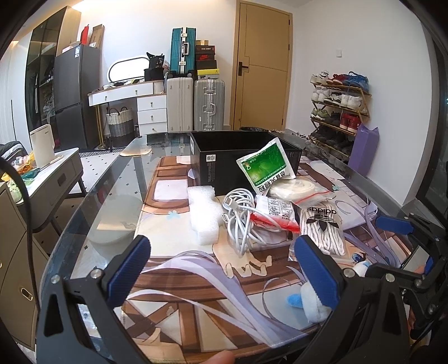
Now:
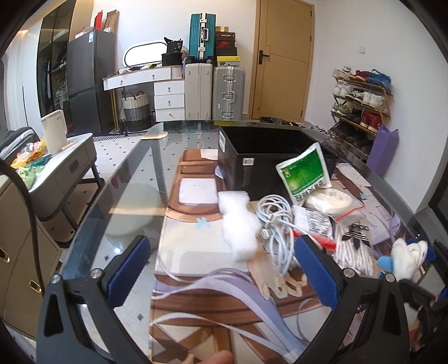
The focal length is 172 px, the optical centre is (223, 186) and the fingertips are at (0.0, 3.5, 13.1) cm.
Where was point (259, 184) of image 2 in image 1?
[223, 179]
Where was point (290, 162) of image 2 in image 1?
[250, 156]
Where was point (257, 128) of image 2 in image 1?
[224, 132]
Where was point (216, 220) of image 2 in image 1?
[185, 212]
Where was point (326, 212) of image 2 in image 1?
[287, 198]
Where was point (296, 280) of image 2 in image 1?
[261, 261]
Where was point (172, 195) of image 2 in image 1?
[148, 194]
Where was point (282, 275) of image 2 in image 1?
[245, 256]
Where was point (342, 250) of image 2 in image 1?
[307, 232]
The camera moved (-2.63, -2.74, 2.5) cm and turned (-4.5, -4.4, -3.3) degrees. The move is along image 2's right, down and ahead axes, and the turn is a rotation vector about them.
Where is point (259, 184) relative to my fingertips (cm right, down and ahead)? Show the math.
Match in image 1: (223, 179)
Lens distortion: small
With the camera's turn undone = (223, 179) rotated by (4.5, 4.4, 3.3) degrees = (237, 166)
Shift in x = 237 − 259 = -22 px
Pixels from centre = 237 − 223 = 14 px
Depth = (focal length × move right − pixels from centre × move ahead) / shift = (172 × (-2.63) − 14 × 2.5) / (-22) = (-452.36 − 35) / (-22) = -487.36 / (-22) = 22.2 cm
Right of the camera = (x − centre x) × depth / focal length = (259 − 223) × 22.2 / 172 = 4.6 cm
Down from the camera = (y − centre y) × depth / focal length = (184 − 186) × 22.2 / 172 = -0.3 cm
Offset = (right, down, depth) − fingertips = (4.6, -0.3, 22.2) − (0.0, 3.5, 13.1) = (4.6, -3.8, 9.1) cm
Would closing now pinch that exact spot? no
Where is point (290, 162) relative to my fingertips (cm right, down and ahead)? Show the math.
Match in image 1: (250, 156)
Lens distortion: too large to triangulate
Depth ≈ 20.7 cm
Right of the camera ≈ 8.6 cm
Down from the camera ≈ -3.0 cm
Offset = (right, down, depth) − fingertips = (8.6, -3.0, 20.7) − (0.0, 3.5, 13.1) = (8.6, -6.5, 7.6) cm
Would closing now pinch that exact spot? no
